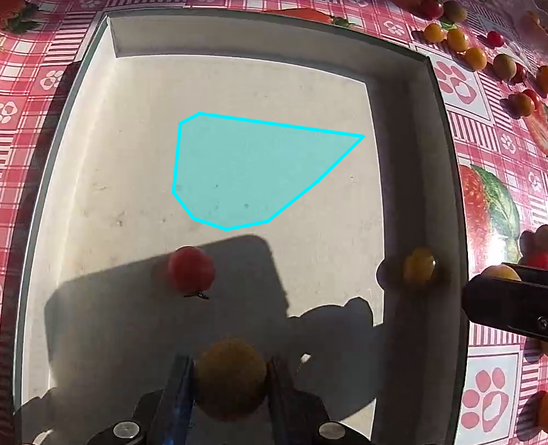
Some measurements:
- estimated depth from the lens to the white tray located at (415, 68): 21 cm
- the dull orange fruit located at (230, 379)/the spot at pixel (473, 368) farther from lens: the spot at pixel (473, 368)
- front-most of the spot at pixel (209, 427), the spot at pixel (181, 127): the spot at pixel (209, 427)
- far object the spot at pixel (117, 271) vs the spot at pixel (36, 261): the spot at pixel (117, 271)
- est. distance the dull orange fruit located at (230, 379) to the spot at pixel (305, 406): 3 cm
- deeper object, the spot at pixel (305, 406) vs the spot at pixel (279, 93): the spot at pixel (279, 93)
